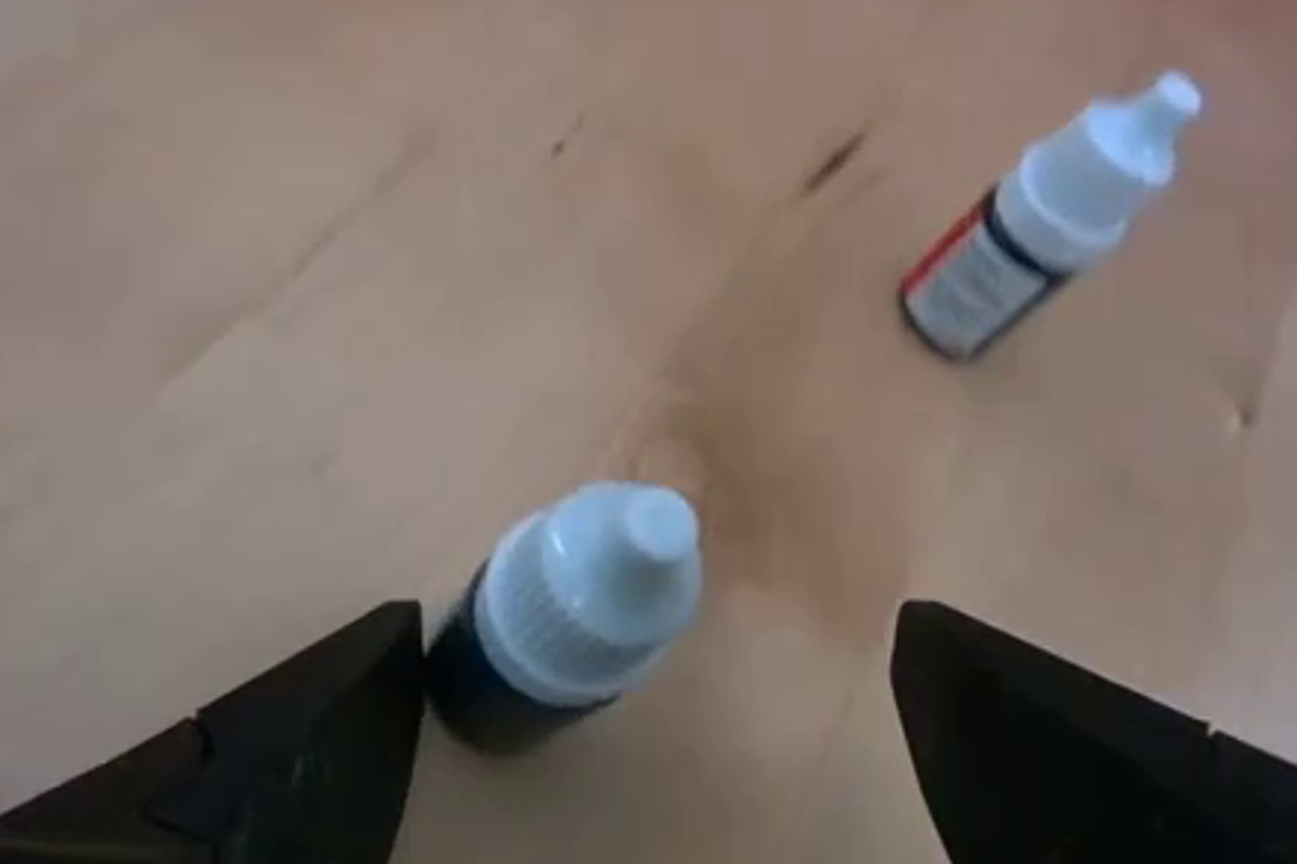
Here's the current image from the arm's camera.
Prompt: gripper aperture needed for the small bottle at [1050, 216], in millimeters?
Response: 17 mm

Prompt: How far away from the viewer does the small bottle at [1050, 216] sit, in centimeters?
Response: 13 cm

